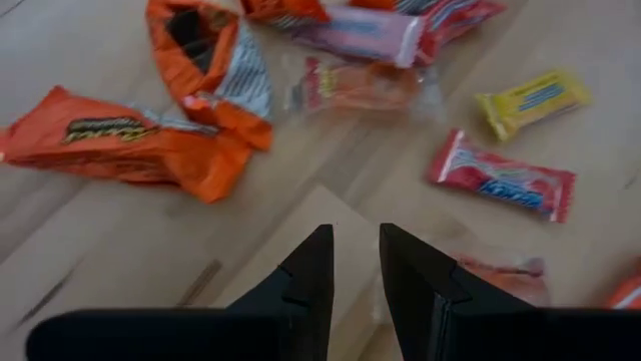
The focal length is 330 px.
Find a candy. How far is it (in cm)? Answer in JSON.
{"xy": [466, 168], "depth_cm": 13.9}
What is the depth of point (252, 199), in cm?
13.5
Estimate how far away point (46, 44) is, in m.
0.144
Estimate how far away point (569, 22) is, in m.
0.175
